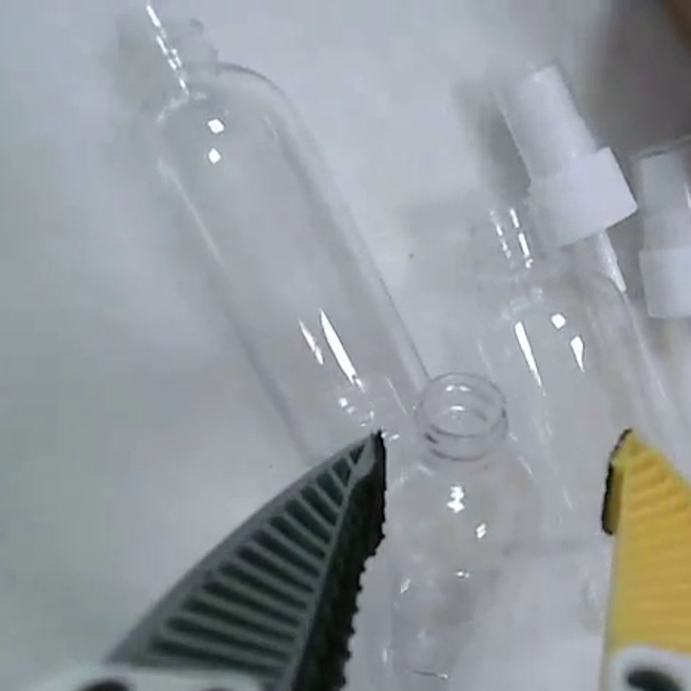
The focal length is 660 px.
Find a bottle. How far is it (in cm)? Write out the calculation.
Position in the image: (307, 302)
Endpoints: (203, 251), (332, 188)
Apparent size = sqrt((332 - 203)^2 + (251 - 188)^2) = 144 px
Physical size: about 4.3 cm
Distance from the camera = focal length * physical size / apparent size = 660 * 4.3 / 144 = 19.7 cm
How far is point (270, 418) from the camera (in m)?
0.206
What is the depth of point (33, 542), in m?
0.223
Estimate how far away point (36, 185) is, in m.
0.193
